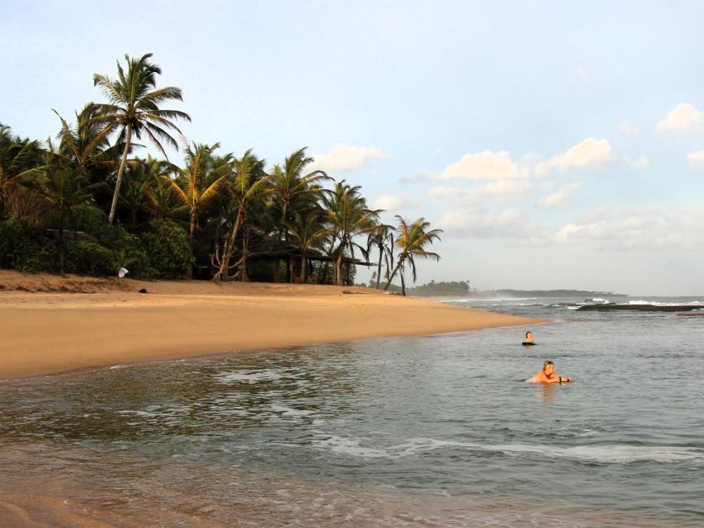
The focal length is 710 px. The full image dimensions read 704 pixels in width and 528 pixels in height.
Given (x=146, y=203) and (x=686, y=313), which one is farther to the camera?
(x=686, y=313)

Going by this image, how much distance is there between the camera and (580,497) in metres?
5.68

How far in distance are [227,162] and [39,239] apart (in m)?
13.1

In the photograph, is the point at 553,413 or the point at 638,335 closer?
the point at 553,413

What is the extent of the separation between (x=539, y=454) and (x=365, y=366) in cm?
887

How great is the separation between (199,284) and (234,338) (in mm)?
15513

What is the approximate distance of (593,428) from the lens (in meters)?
8.73

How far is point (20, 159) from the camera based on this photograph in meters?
32.8

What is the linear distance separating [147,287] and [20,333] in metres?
15.8

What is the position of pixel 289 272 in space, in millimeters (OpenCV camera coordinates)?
(-4401, 620, 49644)

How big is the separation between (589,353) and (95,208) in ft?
82.1

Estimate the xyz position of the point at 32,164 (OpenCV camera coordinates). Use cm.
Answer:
(-1513, -470, 3354)

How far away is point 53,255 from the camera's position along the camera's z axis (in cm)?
3091

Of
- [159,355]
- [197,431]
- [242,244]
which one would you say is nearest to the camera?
[197,431]

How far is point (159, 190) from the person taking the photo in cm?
4009

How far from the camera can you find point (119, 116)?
120 feet

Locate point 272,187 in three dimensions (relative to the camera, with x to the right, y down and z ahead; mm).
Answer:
(-5125, -4837, 45590)

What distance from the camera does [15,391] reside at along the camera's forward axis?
437 inches

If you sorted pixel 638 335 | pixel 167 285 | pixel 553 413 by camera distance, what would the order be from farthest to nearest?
pixel 167 285 → pixel 638 335 → pixel 553 413

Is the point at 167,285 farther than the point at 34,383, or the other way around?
the point at 167,285

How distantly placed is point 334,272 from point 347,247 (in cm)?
225

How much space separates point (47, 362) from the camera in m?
14.6

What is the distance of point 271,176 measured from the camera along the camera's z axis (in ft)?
154
